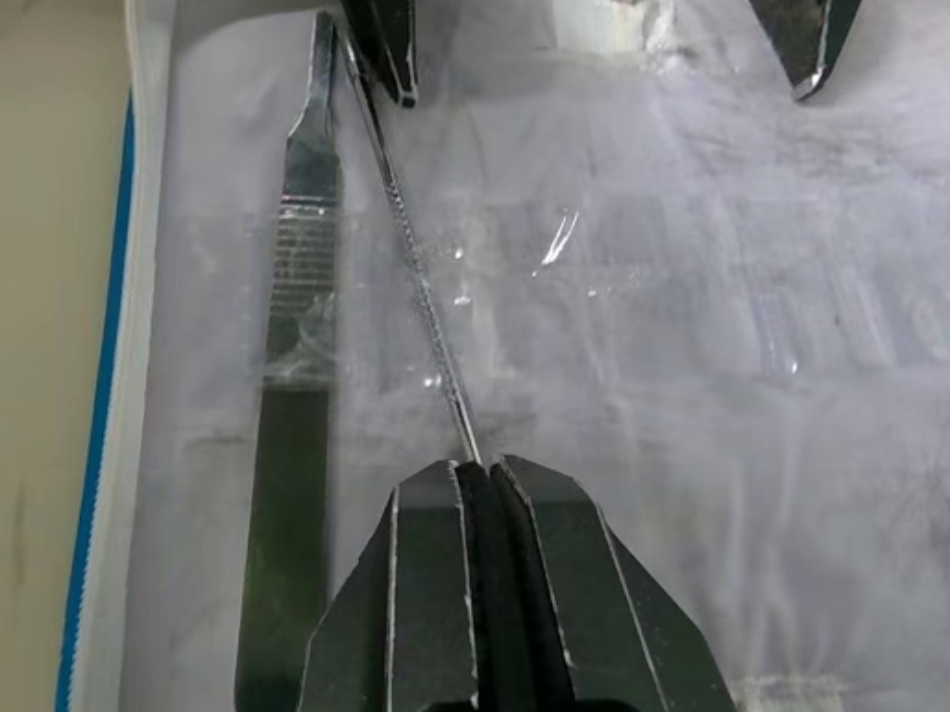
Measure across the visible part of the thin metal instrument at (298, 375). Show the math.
Real span ≈ 1.0 cm
Opposite edges: (265, 373), (333, 379)
Span in the image = sqrt((333 - 265)^2 + (379 - 373)^2) = 68 px
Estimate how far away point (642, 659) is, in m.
0.061
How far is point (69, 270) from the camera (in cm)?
11.8
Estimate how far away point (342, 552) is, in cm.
9.8
